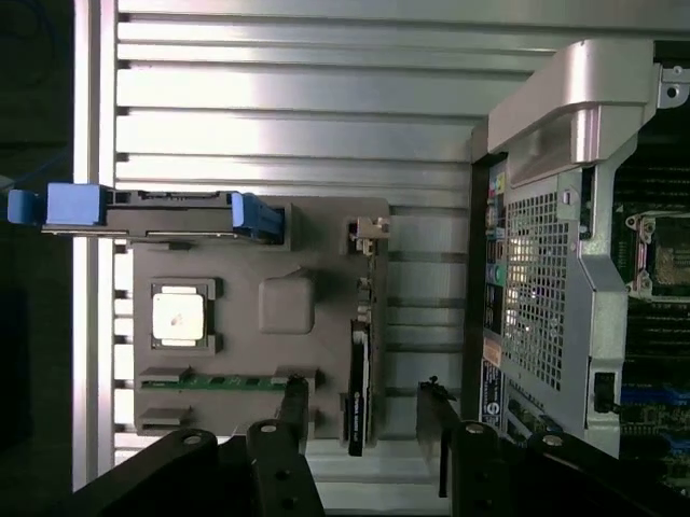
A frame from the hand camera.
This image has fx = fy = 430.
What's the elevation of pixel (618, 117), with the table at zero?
0.165m
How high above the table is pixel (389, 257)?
0.000m
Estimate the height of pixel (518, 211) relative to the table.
0.076m
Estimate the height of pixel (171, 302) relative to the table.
0.023m
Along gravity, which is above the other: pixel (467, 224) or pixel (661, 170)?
pixel (661, 170)
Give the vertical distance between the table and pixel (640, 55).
0.169m
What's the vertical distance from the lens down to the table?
0.369m
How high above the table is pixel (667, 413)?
0.017m
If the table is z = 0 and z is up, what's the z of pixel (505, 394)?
0.017m
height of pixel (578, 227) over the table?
0.152m
